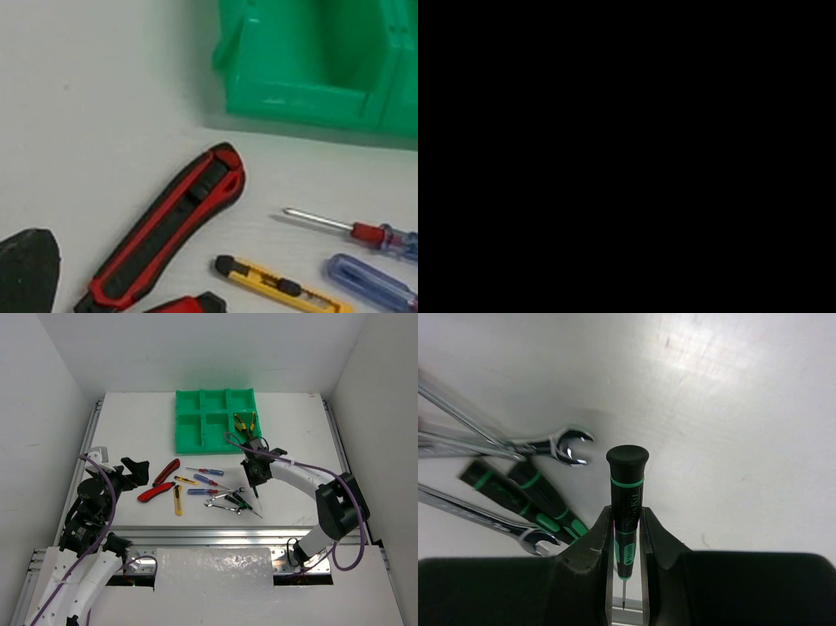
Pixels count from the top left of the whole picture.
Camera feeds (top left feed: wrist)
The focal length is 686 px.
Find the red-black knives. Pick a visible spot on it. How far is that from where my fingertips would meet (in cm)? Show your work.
Where the fingertips would meet: pixel (259, 242), depth ≈ 14.9 cm
Red-black knives: pixel (158, 240), depth ≈ 41.7 cm
Forward = object depth - fingertip depth = 41.7 - 14.9 = 26.8 cm
Right of the fingertips ≈ -7.2 cm
Down from the fingertips ≈ 2.8 cm
Straight-line distance = √(forward² + right² + down²) = √(26.8² + (-7.2)² + 2.8²) = 27.9 cm
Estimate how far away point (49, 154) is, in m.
0.433
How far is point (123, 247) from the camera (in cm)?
40.7
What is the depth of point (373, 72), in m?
0.510
